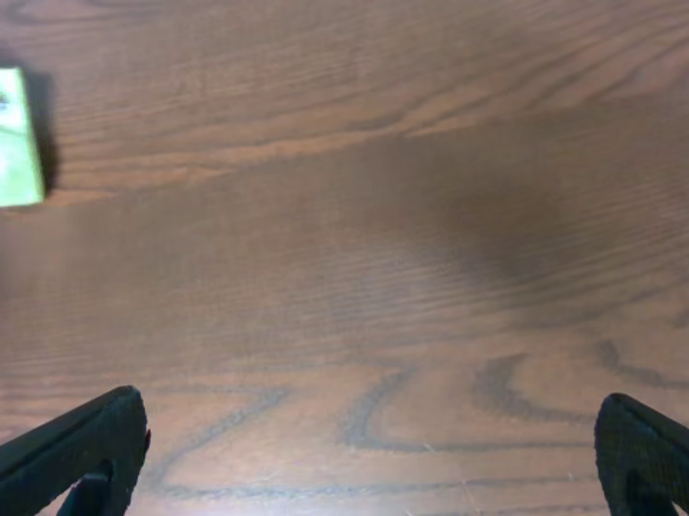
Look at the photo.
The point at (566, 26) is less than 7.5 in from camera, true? no
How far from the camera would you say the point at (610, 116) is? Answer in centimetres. 34.1
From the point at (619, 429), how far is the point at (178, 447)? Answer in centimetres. 30.1
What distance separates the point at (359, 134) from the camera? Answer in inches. 14.7
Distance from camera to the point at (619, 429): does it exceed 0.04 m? yes
